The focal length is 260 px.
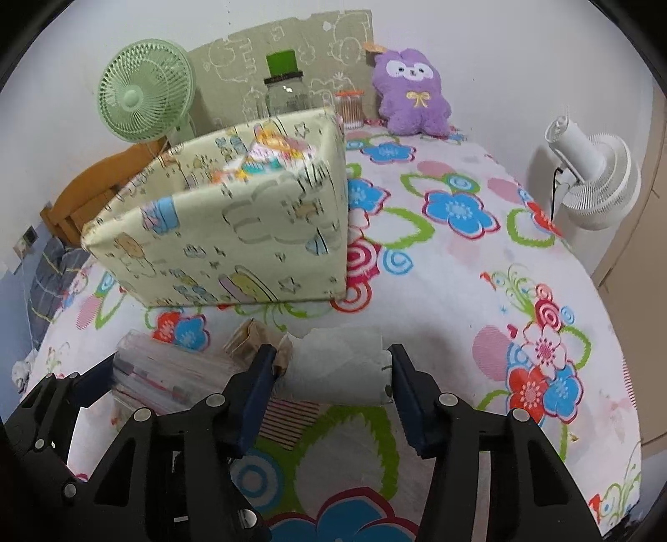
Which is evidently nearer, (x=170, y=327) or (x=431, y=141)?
(x=170, y=327)

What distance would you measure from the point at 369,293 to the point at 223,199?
0.373 ft

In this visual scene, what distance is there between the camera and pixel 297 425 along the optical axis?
0.415 ft

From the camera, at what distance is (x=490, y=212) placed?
223 millimetres

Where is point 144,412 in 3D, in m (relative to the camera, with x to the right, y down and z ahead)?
(-0.062, 0.042, 0.061)

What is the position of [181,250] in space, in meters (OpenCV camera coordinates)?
(-0.092, -0.022, 0.138)

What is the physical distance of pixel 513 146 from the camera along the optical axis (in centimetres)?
48.3

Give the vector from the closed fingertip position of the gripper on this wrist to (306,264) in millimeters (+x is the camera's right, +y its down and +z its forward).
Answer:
(-16, -49, 18)

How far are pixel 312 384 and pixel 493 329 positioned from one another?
0.122 meters

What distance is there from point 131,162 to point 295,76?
1.816 ft

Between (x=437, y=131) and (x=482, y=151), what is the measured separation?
0.091 metres

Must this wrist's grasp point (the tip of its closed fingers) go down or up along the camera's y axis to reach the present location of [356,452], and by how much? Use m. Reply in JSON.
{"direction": "down", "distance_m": 0.050}

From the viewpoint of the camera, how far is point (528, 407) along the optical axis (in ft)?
0.347

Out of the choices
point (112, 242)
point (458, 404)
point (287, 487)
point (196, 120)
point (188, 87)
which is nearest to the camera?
point (458, 404)

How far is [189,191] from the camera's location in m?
0.111

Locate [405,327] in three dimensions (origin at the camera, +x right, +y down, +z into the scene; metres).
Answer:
(0.047, 0.026, 0.157)

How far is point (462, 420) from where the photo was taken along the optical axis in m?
0.063

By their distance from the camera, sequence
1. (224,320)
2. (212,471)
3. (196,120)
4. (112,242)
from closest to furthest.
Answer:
1. (212,471)
2. (112,242)
3. (224,320)
4. (196,120)

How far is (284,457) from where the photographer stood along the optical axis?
0.115 m

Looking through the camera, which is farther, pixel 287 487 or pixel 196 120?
pixel 196 120

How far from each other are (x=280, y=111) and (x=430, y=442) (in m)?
0.490

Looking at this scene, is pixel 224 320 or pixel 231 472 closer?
pixel 231 472

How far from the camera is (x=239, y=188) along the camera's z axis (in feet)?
0.356

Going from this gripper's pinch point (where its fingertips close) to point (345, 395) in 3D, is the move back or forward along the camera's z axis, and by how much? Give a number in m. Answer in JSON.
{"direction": "back", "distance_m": 0.028}

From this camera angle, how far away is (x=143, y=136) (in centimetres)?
32.2

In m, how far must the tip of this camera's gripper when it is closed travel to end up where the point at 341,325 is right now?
0.038

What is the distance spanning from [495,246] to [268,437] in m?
0.226
